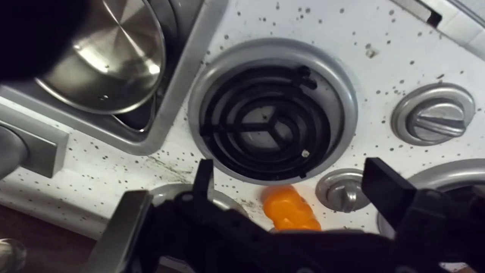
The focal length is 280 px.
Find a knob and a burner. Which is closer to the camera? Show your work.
Knob: pixel (339, 192), depth ≈ 25.2 cm
Burner: pixel (265, 124), depth ≈ 22.2 cm
Compare the depths: 22.2 < 25.2
Answer: burner
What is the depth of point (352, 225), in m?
0.29
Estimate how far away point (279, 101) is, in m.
0.21
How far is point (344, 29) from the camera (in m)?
0.19
